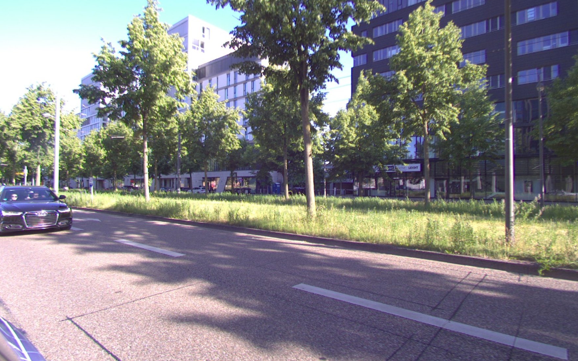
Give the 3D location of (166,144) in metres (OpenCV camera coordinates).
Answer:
(-13.73, -3.88, 36.01)

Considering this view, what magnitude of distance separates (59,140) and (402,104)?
85.4 feet

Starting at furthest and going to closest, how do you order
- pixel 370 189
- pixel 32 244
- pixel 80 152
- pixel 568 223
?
pixel 80 152, pixel 370 189, pixel 568 223, pixel 32 244

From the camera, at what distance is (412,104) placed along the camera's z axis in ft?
63.8

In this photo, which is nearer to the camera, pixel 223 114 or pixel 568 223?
pixel 568 223

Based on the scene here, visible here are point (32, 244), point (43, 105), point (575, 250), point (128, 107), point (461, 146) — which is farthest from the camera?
point (43, 105)

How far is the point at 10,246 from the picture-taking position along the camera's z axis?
26.2 feet

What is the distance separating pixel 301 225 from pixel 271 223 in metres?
1.18

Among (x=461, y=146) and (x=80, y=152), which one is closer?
(x=461, y=146)

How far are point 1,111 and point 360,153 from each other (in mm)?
46725

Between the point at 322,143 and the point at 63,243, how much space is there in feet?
69.5

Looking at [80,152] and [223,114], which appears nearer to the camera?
[223,114]

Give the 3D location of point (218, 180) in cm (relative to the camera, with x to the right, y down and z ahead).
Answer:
(-1513, 1, 6940)

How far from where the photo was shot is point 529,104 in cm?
3624

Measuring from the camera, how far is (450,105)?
1729 cm

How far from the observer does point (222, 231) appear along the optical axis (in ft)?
34.1

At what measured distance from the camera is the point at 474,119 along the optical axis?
2868cm

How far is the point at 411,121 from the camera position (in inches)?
752

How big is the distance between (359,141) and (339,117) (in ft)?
12.7

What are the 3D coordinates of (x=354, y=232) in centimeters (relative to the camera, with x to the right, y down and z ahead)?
(158, 124, 809)

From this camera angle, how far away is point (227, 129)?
104 feet

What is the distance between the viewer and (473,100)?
89.6ft

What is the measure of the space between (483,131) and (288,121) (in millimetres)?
14527
